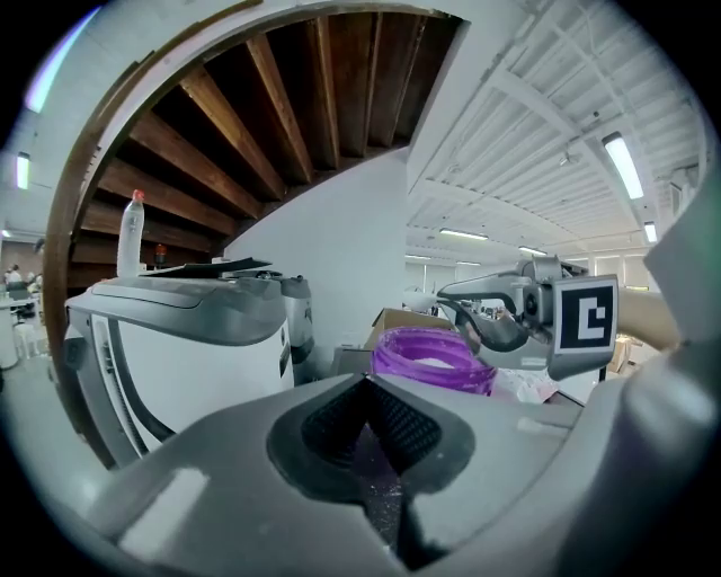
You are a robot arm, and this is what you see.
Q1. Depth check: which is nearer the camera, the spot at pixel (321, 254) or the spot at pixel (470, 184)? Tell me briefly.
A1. The spot at pixel (321, 254) is the nearer one.

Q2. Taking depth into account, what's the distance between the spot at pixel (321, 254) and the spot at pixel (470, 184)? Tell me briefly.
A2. Around 2.26 meters, point to point.

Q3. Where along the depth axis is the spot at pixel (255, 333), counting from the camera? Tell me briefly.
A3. Close to 0.30 meters.

